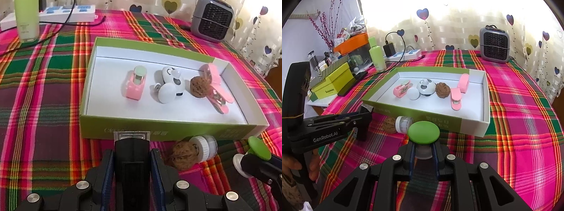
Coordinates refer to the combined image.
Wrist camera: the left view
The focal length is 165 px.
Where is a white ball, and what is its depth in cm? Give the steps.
Pixel: (167, 93)
Edges: (165, 83), (168, 103)
Size in pixels = sqrt((168 - 165)^2 + (103 - 83)^2) = 20 px
Real size: about 2.5 cm
Distance = focal length * real size / size in pixels = 165 * 2.5 / 20 = 20.6 cm
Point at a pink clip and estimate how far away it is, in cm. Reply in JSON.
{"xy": [218, 87], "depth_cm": 21.5}
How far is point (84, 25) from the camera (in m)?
0.312
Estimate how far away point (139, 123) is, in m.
0.138
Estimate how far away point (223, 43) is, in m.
0.451
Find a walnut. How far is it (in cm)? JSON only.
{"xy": [198, 87], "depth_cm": 21.0}
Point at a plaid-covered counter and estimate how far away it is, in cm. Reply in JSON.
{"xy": [30, 95], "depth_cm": 17.6}
